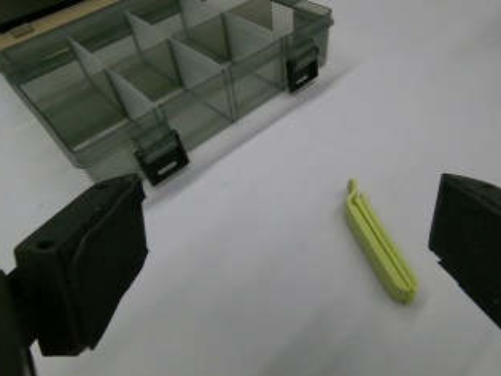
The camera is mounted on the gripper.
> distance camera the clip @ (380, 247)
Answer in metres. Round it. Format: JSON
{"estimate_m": 0.16}
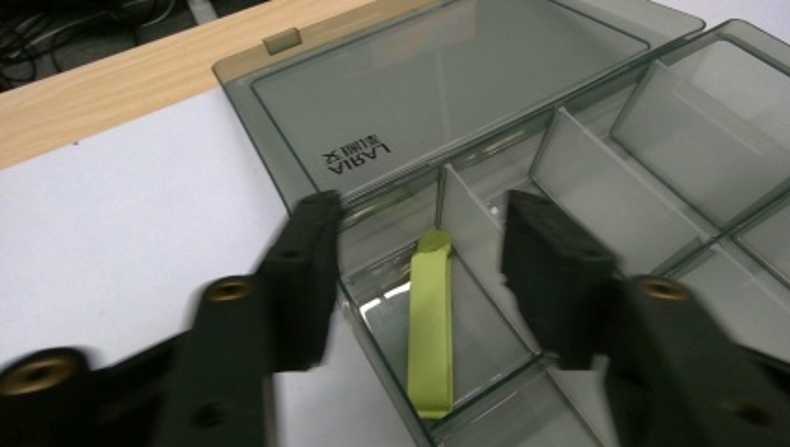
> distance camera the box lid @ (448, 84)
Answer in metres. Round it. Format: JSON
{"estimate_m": 0.20}
